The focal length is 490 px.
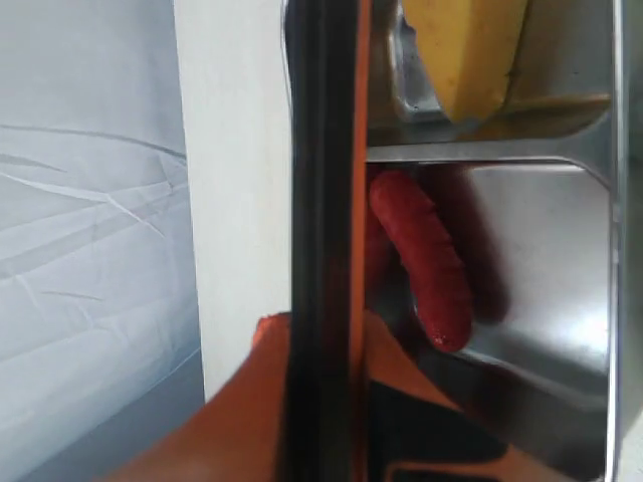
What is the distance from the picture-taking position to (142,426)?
692mm

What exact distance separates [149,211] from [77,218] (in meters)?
0.07

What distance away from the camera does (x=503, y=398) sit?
235mm

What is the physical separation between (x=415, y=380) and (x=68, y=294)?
0.55 meters

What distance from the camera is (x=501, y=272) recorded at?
23.7 centimetres

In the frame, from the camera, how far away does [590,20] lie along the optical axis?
0.608ft

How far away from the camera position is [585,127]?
155mm

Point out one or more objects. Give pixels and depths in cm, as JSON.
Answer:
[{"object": "lid", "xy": [322, 152], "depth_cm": 7.7}, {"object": "steel lunch box", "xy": [549, 251], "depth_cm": 21.5}]

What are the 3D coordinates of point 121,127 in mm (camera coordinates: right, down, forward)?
(-207, -95, 519)

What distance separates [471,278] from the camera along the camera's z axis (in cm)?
25.3

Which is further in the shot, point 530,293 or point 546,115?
point 530,293

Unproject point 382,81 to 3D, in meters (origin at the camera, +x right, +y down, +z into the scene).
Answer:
(0.033, -0.073, 0.263)

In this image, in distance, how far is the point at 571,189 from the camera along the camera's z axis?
20.1 cm

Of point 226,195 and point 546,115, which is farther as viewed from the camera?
point 226,195

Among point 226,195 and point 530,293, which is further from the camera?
point 226,195

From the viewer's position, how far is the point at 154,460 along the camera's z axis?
62mm

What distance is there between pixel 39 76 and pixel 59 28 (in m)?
0.05

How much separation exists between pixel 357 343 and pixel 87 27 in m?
0.49
